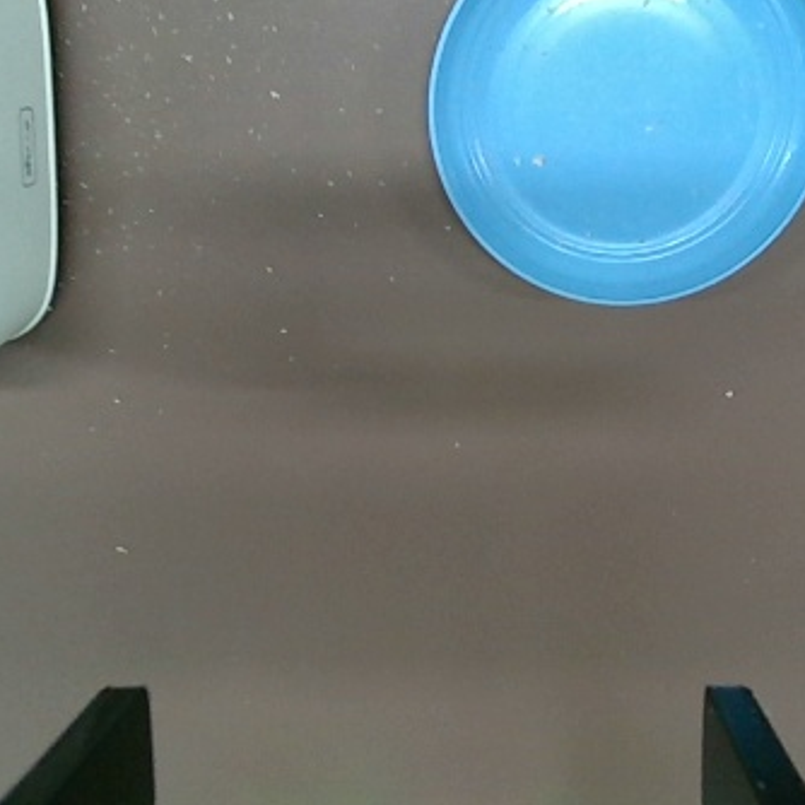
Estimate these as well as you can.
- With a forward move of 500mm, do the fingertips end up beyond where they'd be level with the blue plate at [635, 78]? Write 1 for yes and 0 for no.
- 1
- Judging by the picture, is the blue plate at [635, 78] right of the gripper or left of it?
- Right
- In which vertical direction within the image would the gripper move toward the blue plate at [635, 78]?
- Up
